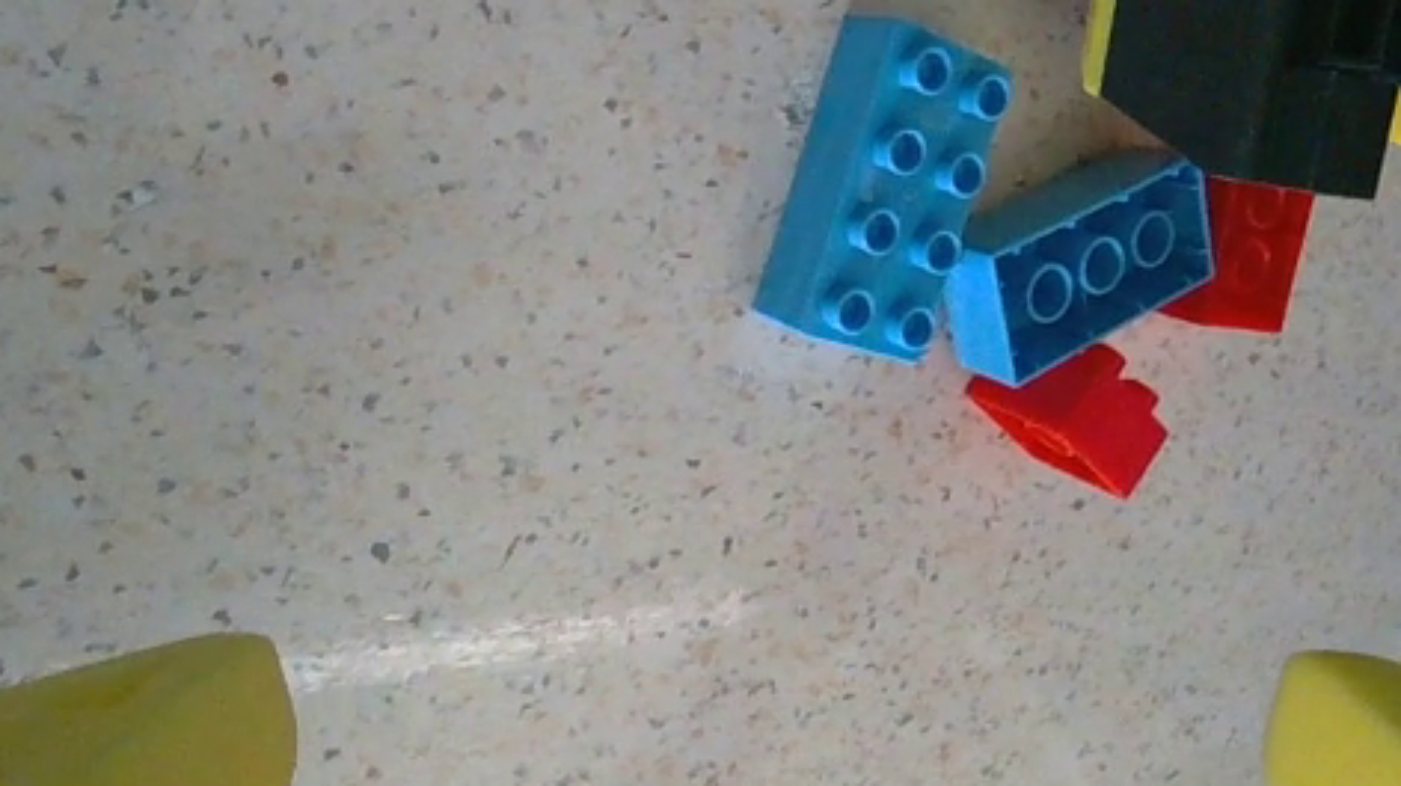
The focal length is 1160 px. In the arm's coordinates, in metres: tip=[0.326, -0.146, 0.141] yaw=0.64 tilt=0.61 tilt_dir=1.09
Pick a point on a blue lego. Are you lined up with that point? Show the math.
Blue lego: at (888, 179)
Where the gripper would land, going straight down: (387, 341)
Error right in the picture: about 0.093 m
Error up in the picture: about 0.024 m
Picture right, in the arm's axes = (cos(yaw), sin(yaw)) = (cos(0.64), sin(0.64)) = (0.802, 0.597)
Picture up, in the arm's axes = (-sin(yaw), cos(yaw)) = (-0.597, 0.802)
Move = error right * picture right + error up * picture up = 0.093 * (0.802, 0.597) + 0.024 * (-0.597, 0.802) = (0.060, 0.075) m
New position = tip + move = (0.326, -0.146) + (0.060, 0.075) = (0.386, -0.071) m
Distance to move = sqrt(0.060^2 + 0.075^2) = 0.096 m
Lined up (within 0.02 m)? 0.096 >= 0.02, so no
